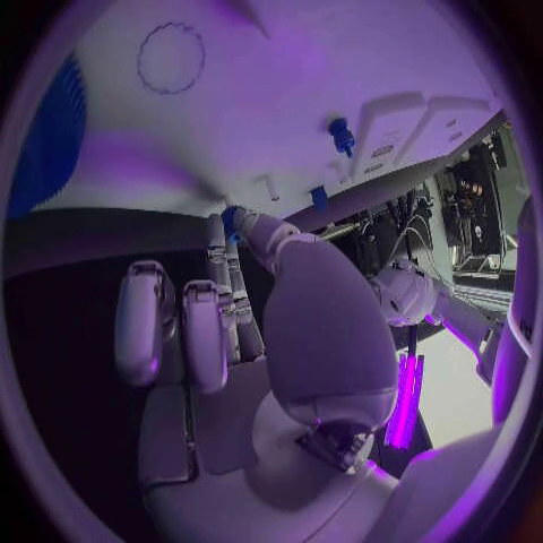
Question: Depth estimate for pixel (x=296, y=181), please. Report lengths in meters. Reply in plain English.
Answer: From the lens, pixel (x=296, y=181) is about 0.152 m away.

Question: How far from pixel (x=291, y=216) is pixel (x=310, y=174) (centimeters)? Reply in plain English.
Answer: As the crow flies, pixel (x=310, y=174) to pixel (x=291, y=216) is 15.3 cm.

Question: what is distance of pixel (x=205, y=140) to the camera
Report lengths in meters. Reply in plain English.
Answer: Pixel (x=205, y=140) appears at a camera distance of 0.067 m.

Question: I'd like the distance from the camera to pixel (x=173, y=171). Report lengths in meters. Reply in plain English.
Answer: Relative to the camera, pixel (x=173, y=171) sits at a depth of 0.076 m.

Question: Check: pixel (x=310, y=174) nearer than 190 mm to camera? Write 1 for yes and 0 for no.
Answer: 1

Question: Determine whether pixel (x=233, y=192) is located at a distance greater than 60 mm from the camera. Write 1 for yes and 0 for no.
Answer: 1

